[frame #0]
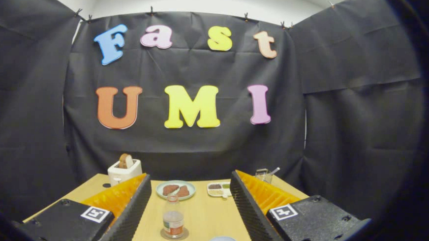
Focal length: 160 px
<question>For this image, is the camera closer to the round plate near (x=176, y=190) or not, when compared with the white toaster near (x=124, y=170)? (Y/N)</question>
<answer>N</answer>
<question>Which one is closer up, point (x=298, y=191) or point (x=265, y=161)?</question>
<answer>point (x=298, y=191)</answer>
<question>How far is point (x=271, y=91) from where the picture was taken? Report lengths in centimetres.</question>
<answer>113.4 centimetres</answer>
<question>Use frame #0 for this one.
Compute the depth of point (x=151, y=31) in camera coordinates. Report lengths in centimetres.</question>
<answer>95.4 centimetres</answer>
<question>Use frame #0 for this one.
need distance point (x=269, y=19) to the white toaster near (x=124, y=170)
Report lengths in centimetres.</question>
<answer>182.0 centimetres</answer>
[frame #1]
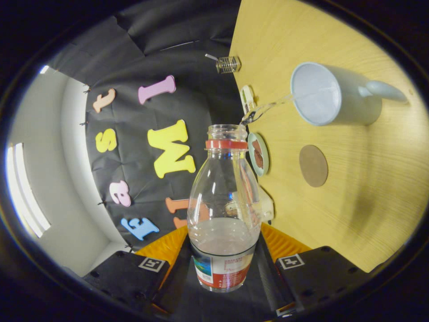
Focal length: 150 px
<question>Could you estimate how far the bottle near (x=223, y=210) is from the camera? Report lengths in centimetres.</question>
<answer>9.0 centimetres</answer>
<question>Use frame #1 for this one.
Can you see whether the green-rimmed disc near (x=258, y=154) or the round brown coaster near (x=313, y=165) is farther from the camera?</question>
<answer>the green-rimmed disc</answer>
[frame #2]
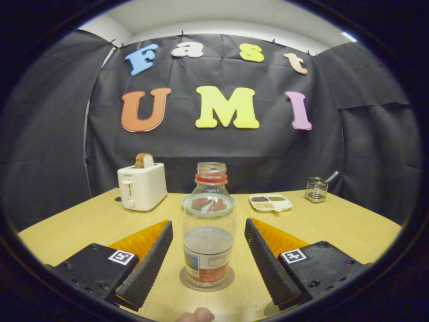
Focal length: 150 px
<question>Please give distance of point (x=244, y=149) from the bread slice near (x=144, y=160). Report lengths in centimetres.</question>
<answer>48.4 centimetres</answer>
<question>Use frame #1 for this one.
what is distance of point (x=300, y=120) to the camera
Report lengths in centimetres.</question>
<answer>27.1 centimetres</answer>
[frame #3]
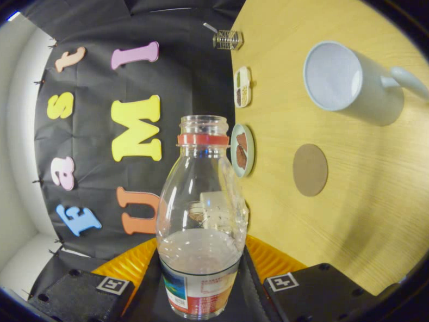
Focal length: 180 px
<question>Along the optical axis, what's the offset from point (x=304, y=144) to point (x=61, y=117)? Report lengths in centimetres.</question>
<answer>48.8 centimetres</answer>
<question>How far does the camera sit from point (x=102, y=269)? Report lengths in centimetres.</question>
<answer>7.3 centimetres</answer>
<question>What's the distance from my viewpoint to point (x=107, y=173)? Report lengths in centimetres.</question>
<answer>86.4 centimetres</answer>
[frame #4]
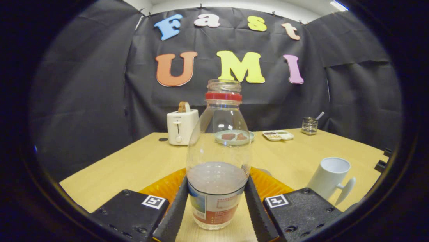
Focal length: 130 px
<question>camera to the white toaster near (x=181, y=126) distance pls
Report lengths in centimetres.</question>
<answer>54.1 centimetres</answer>
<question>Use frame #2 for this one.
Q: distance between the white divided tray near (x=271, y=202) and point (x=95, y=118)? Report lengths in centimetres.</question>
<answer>109.5 centimetres</answer>
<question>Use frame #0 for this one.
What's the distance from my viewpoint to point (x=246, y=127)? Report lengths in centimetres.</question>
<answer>107.6 centimetres</answer>
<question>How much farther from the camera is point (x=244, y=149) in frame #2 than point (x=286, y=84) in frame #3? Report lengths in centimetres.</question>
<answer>41.6 centimetres</answer>
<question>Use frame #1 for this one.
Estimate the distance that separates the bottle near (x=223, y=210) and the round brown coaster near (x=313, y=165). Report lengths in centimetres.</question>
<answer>26.6 centimetres</answer>
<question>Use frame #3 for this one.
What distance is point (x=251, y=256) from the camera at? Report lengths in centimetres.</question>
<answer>10.0 centimetres</answer>
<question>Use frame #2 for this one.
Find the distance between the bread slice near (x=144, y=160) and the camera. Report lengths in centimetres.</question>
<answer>51.2 centimetres</answer>
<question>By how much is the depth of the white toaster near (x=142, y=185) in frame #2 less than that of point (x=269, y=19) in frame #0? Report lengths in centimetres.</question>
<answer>80.6 centimetres</answer>
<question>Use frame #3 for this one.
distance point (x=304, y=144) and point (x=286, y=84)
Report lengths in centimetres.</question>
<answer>15.6 centimetres</answer>
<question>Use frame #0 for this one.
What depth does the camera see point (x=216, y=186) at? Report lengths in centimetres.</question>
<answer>81.3 centimetres</answer>
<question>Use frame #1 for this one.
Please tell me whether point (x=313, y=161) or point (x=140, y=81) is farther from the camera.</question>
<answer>point (x=140, y=81)</answer>
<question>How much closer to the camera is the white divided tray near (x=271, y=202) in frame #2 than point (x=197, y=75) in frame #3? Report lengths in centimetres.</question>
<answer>27.1 centimetres</answer>
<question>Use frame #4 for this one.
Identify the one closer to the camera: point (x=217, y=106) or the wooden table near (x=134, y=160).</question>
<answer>point (x=217, y=106)</answer>
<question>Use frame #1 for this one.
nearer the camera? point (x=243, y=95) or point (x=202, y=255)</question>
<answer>point (x=202, y=255)</answer>
